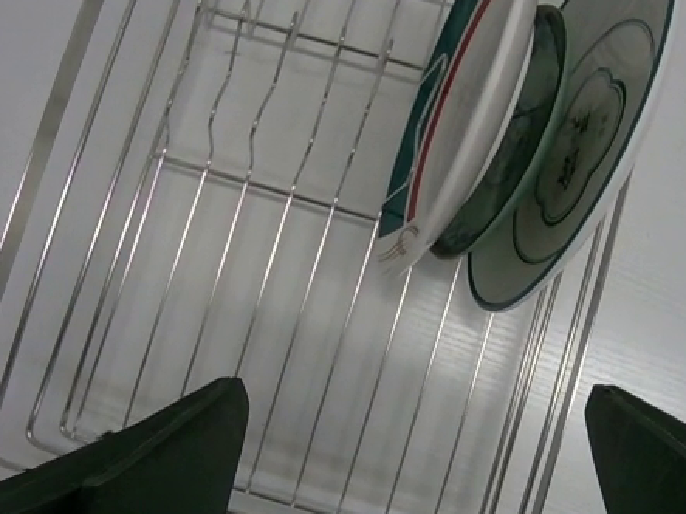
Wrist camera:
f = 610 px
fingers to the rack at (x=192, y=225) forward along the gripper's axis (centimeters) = 24.4
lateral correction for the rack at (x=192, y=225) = left
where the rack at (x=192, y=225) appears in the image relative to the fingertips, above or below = above
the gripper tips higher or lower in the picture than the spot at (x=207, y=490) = higher
